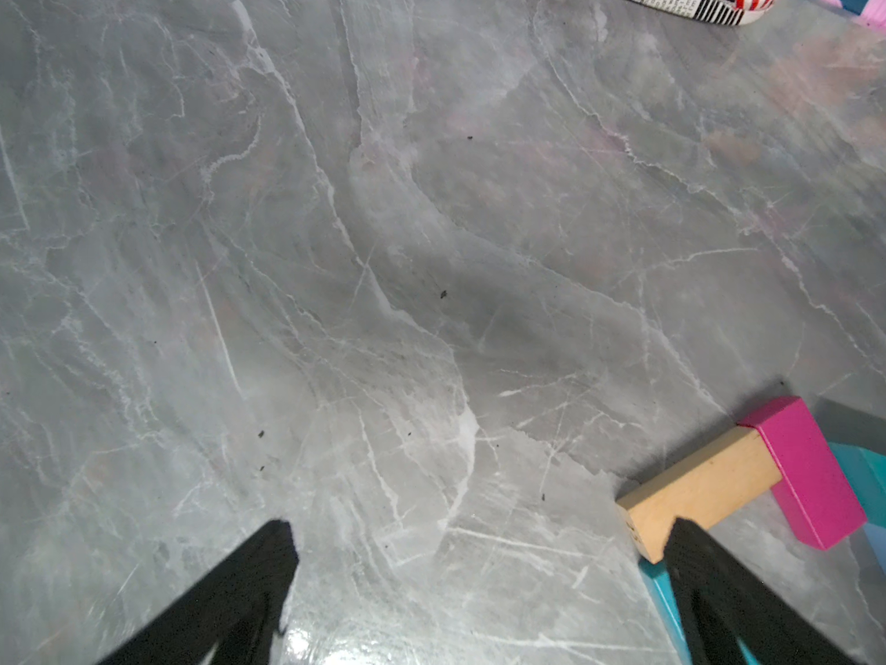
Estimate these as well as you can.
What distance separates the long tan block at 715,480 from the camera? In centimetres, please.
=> It's about 18.3 centimetres away.
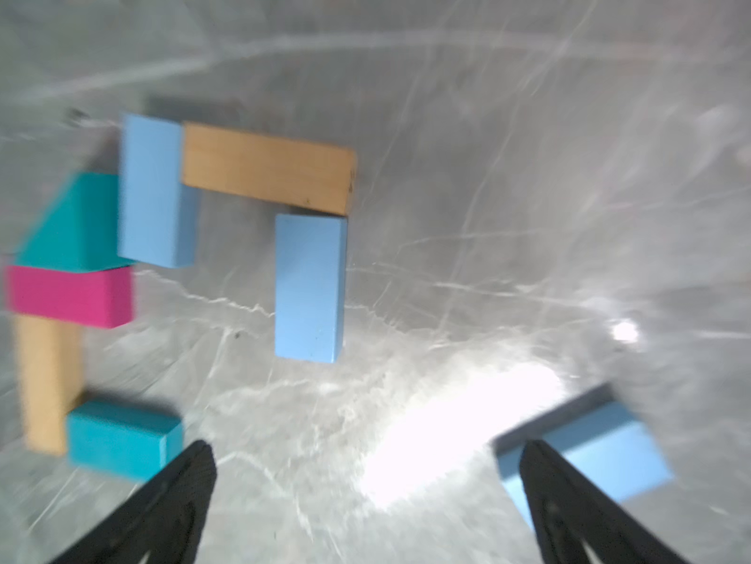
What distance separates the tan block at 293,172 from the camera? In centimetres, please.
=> It's about 13.2 centimetres away.
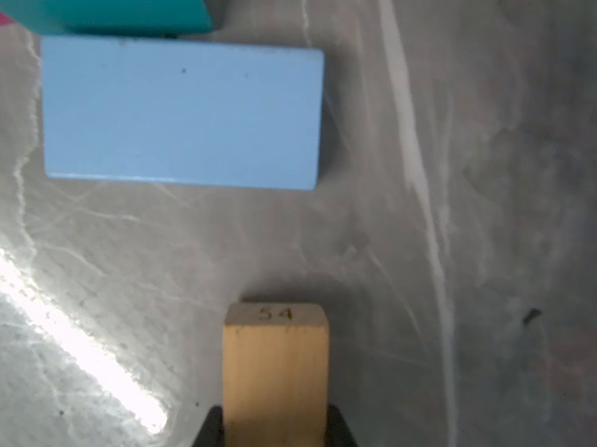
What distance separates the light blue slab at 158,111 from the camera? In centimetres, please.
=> It's about 7.6 centimetres away.
